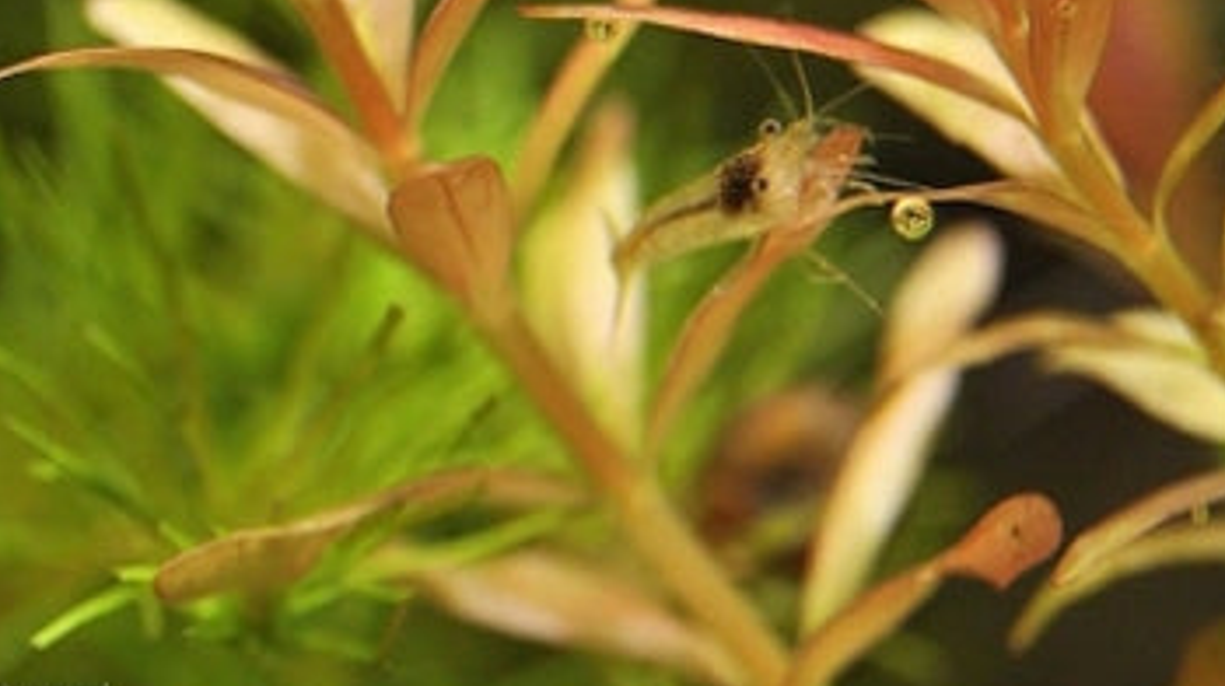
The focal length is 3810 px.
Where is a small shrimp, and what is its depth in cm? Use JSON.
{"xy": [750, 194], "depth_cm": 16.2}
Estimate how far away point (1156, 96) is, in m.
0.227
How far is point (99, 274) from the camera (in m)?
0.199
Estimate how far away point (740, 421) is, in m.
0.217
